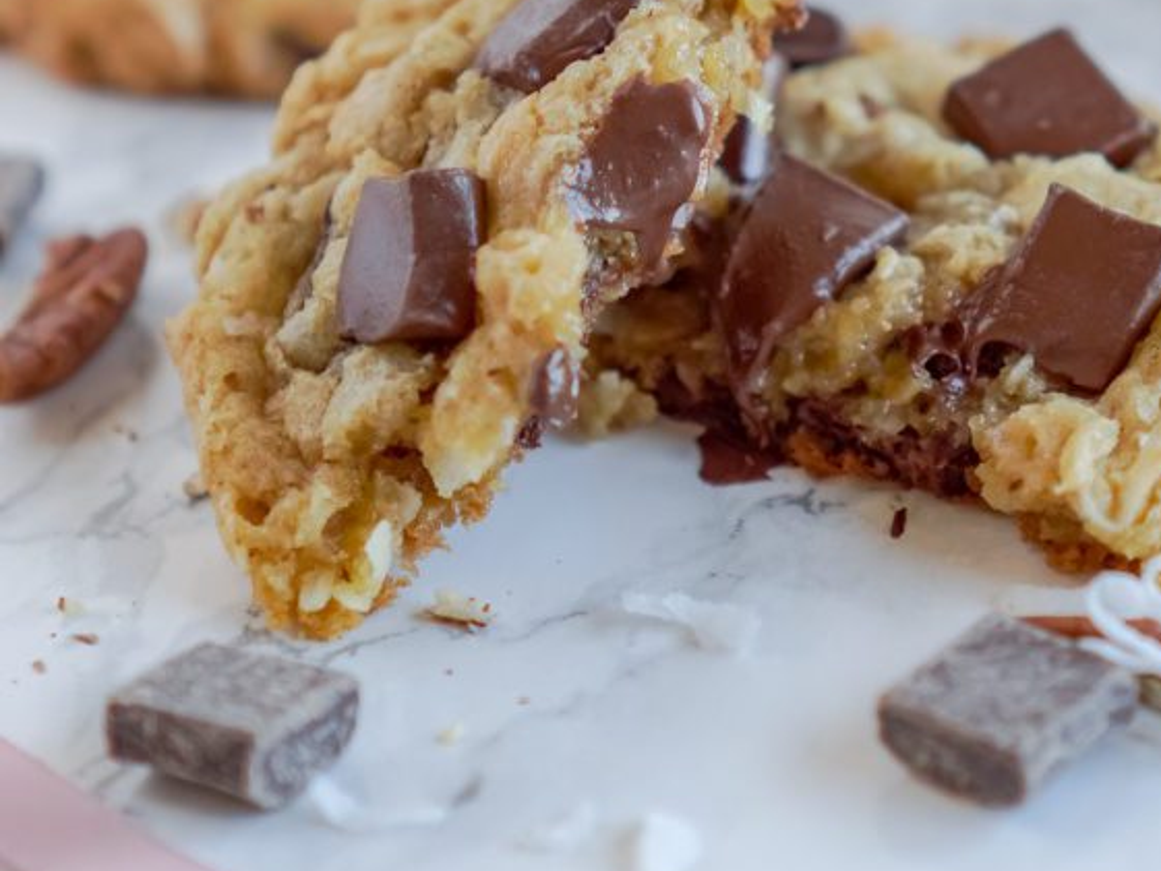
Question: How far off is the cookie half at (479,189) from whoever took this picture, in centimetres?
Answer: about 27.8 cm

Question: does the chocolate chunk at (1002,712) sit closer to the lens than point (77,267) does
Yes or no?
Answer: yes

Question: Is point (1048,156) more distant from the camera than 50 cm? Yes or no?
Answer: no

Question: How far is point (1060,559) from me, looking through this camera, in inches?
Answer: about 11.2 in

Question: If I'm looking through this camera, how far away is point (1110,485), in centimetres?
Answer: about 27.8 cm

